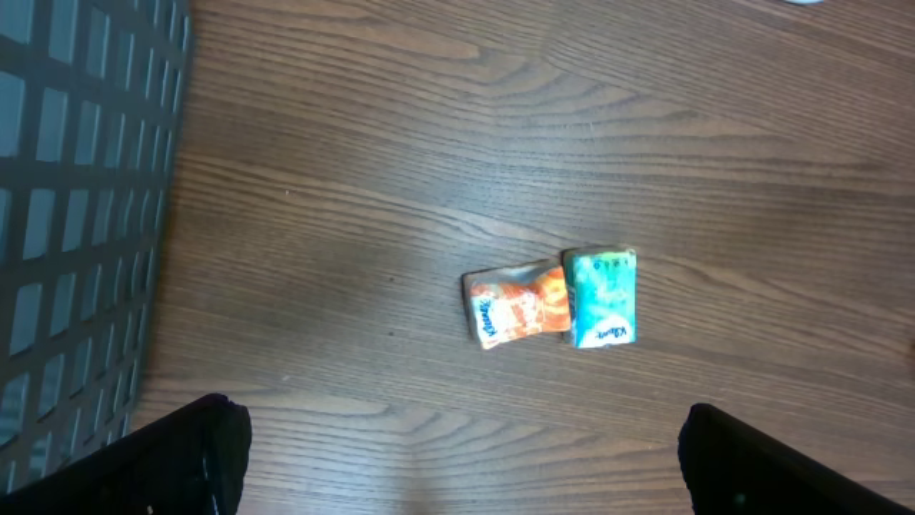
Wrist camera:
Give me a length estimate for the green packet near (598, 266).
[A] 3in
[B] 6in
A
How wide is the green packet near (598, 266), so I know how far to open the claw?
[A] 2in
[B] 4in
A
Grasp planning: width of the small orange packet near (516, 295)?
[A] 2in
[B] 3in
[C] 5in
B
